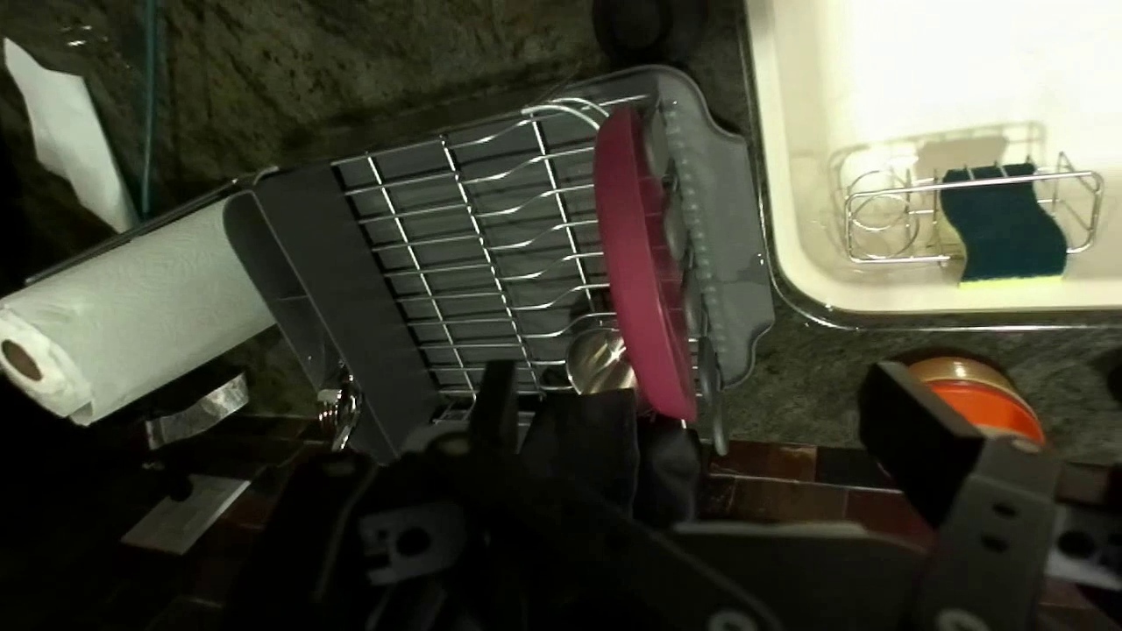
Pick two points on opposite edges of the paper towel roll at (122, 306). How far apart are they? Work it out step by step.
Real size ≈ 12.8 cm
Edges: (100, 256), (158, 386)
Size in pixels = √((158 − 100)² + (386 − 256)²) = 142 px
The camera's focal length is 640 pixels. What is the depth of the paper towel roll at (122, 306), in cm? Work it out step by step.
Depth = focal length × real size / size in pixels = 640 × 12.8 / 142 = 57.7 cm
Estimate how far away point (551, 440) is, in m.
0.608
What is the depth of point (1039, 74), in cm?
59.5
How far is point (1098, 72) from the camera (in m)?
0.580
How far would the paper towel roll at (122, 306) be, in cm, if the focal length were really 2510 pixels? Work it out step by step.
Depth = focal length × real size / size in pixels = 2510 × 12.8 / 142 = 226.3 cm
